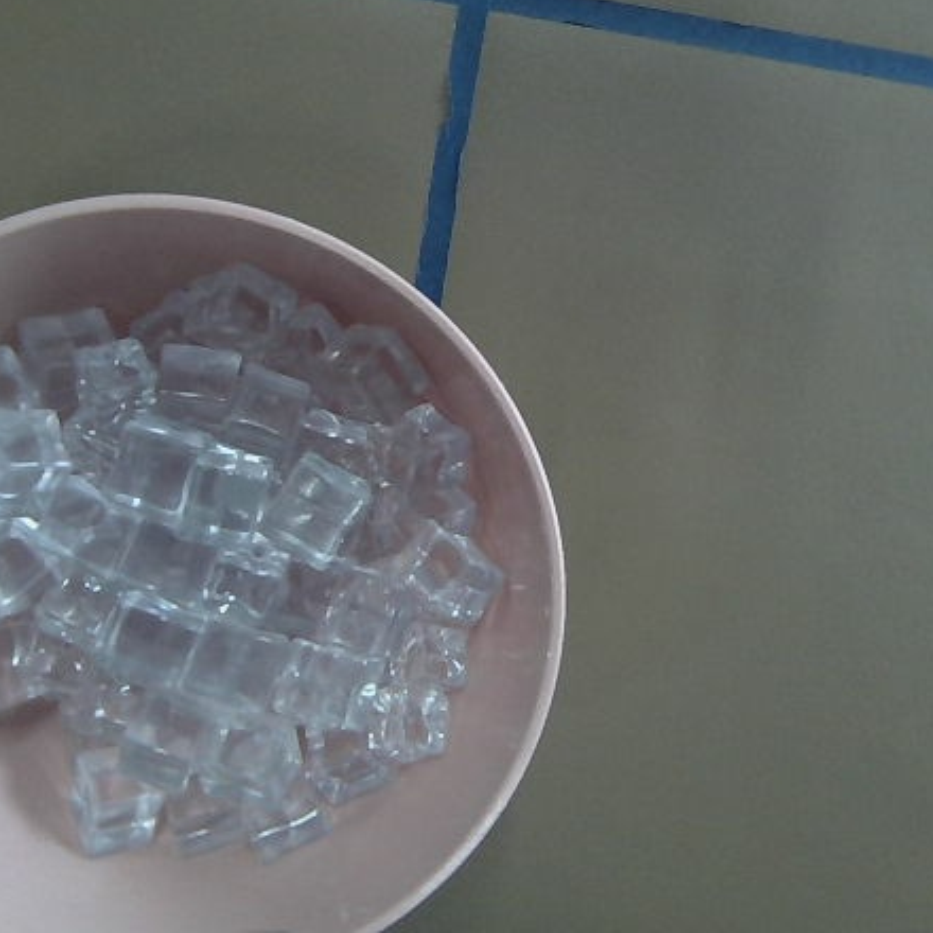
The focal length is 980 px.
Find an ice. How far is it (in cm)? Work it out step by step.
Position in the image: (117, 806)
Opposite edges: (105, 748), (129, 849)
Span in the image = √((129 − 105)² + (849 − 748)²) = 104 px
Actual span ≈ 3.1 cm
Depth = focal length × actual span ÷ span in the image = 980 × 3.1 ÷ 104 = 29.2 cm
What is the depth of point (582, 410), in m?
0.34
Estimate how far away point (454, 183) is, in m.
0.34
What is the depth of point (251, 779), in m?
0.29
